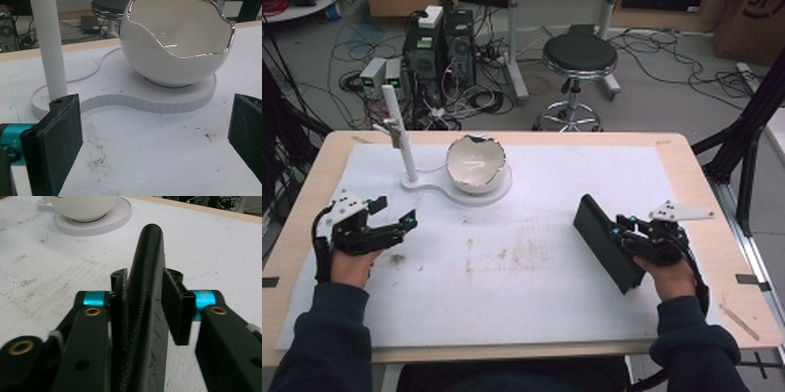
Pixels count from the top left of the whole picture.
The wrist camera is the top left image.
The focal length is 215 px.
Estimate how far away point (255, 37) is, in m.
0.512
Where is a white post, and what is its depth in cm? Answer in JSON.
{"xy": [48, 46], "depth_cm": 19.9}
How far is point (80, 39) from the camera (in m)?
2.039
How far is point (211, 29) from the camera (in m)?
0.280
